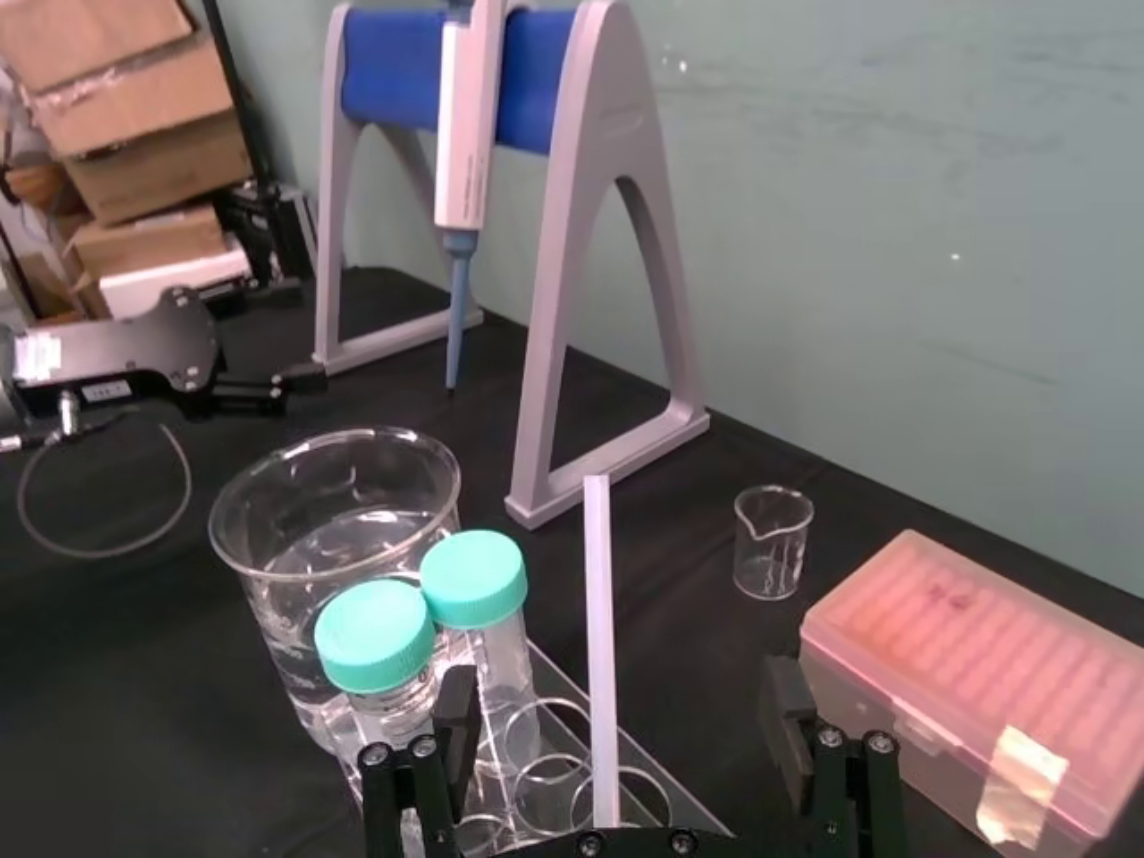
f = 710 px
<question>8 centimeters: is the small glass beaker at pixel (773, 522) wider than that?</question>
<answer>No.</answer>
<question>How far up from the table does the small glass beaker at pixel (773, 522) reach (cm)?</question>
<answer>4.8 centimeters.</answer>
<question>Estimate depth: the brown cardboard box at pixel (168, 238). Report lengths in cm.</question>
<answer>153.6 centimeters.</answer>
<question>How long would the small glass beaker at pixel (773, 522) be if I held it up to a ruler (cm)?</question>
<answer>5.9 centimeters.</answer>
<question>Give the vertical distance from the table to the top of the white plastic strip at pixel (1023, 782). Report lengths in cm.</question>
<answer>5.6 centimeters.</answer>
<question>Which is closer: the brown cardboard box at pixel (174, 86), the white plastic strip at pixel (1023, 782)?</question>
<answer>The white plastic strip.</answer>
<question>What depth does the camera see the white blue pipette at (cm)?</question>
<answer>35.7 centimeters.</answer>
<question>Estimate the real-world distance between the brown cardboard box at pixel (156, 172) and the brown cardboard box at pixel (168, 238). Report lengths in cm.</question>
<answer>15.7 centimeters.</answer>
